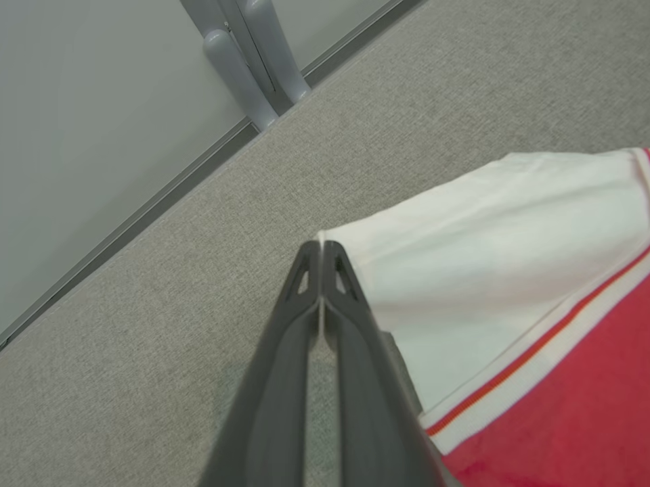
dist the spot at pixel (374, 189) to the spot at pixel (483, 208) (meters):
0.054
Distance (the spot at pixel (22, 258), the spot at pixel (275, 101)) (meters):
0.451
est. distance the spot at pixel (583, 395) to the spot at pixel (152, 462) (meters):
0.200
